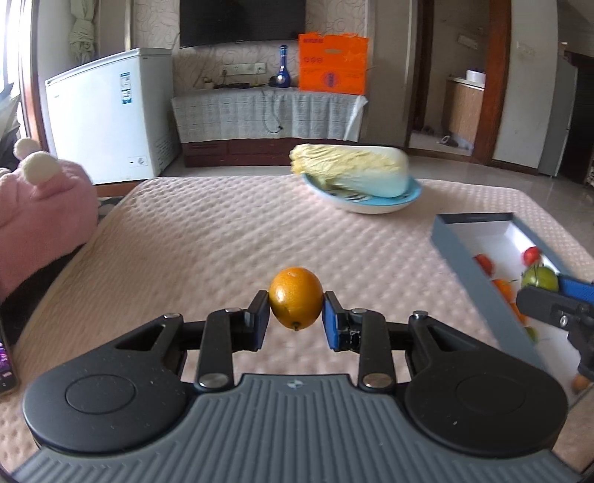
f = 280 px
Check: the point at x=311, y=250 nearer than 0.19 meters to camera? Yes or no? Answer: No.
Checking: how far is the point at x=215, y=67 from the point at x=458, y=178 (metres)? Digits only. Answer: 2.07
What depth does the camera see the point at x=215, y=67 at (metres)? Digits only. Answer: 1.75
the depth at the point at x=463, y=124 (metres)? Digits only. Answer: 2.60
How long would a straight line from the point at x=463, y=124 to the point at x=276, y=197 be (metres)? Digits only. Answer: 3.15
